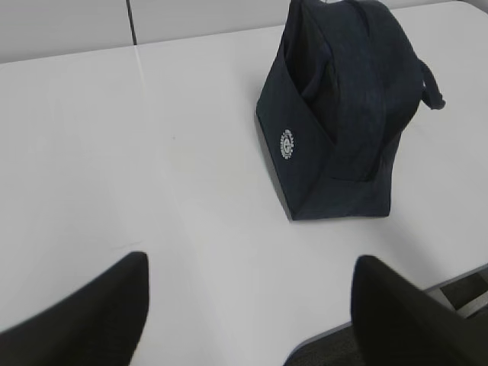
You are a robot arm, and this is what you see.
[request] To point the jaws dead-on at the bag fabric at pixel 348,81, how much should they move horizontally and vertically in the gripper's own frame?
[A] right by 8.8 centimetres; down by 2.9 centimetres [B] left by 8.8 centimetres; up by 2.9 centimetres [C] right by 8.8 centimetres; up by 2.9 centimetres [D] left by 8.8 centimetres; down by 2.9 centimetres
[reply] [C]
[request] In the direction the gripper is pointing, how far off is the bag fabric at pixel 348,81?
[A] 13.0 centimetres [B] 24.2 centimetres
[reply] [B]
